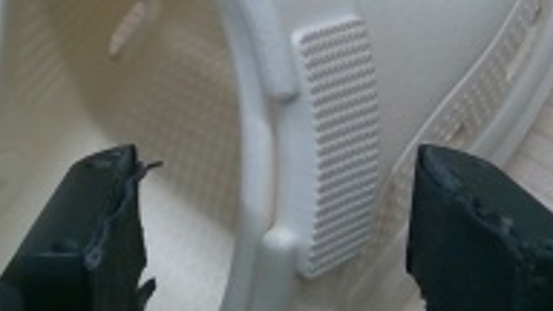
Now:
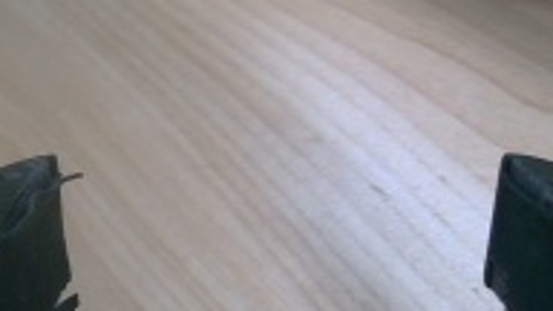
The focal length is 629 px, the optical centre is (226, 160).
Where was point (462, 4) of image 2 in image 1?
out of view
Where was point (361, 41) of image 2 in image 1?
out of view
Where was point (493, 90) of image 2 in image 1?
out of view
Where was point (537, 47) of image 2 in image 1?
out of view
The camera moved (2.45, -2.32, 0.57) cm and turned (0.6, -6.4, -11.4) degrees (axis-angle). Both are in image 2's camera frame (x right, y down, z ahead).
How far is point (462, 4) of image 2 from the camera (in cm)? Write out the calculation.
In image 1: out of view, so can't triangulate
Depth ≈ 19.3 cm
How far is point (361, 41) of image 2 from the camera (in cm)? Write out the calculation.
In image 1: out of view, so can't triangulate
Depth ≈ 19.8 cm
